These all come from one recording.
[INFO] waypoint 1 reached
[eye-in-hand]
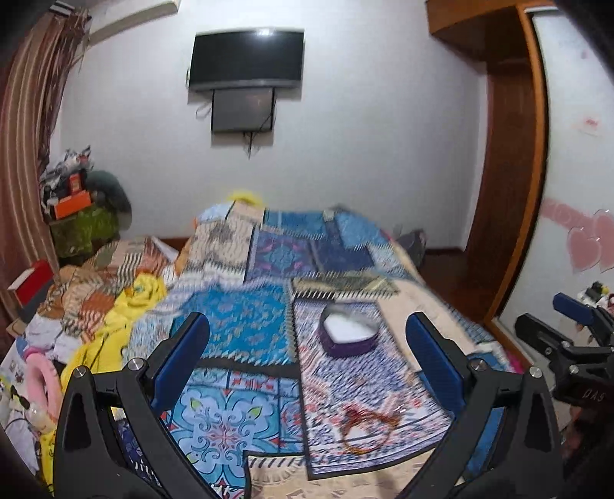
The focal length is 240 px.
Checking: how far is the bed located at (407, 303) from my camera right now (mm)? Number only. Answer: 471
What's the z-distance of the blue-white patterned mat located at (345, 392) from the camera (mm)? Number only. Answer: 264
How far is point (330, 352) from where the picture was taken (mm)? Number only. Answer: 320
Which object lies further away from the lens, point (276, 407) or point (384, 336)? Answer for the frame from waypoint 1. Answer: point (384, 336)
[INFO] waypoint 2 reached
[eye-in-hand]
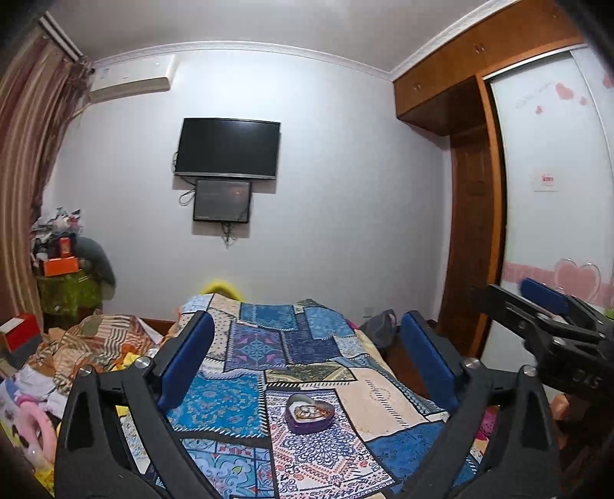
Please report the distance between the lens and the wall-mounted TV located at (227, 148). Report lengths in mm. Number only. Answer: 1461
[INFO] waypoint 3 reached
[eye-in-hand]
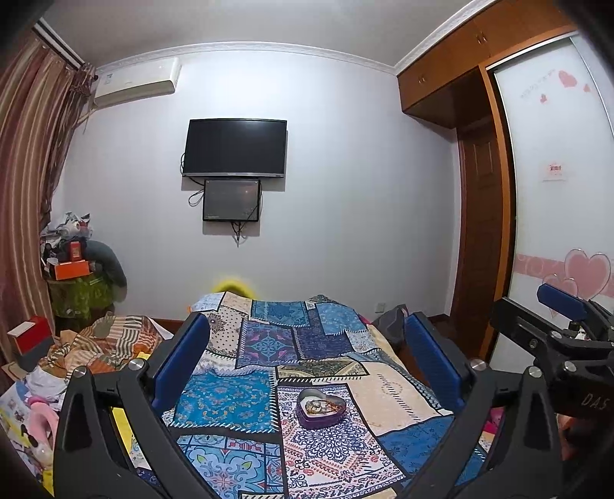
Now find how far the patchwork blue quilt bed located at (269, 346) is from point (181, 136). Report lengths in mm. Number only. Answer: 1588
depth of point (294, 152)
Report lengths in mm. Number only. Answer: 1658
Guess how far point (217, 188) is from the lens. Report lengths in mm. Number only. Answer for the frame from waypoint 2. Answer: 1475
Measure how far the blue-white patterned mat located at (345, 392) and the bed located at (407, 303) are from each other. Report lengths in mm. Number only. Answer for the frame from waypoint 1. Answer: 273
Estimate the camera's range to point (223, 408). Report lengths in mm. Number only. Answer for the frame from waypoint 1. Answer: 223
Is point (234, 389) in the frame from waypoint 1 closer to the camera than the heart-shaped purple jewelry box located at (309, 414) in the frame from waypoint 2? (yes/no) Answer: yes
